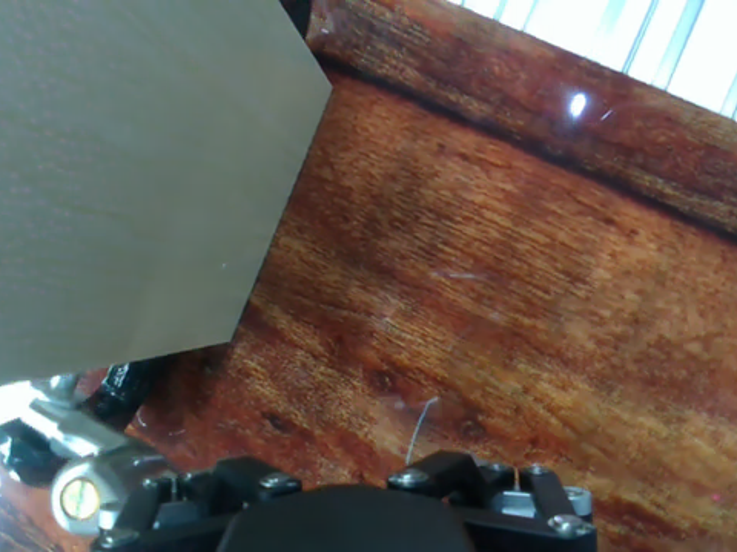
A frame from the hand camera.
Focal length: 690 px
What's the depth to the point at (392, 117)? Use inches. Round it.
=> 16
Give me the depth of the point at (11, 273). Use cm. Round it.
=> 19
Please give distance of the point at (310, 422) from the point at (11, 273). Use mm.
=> 244
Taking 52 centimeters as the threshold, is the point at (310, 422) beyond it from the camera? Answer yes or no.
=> no
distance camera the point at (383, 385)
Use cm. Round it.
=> 41
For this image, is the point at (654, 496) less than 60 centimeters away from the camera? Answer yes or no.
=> yes
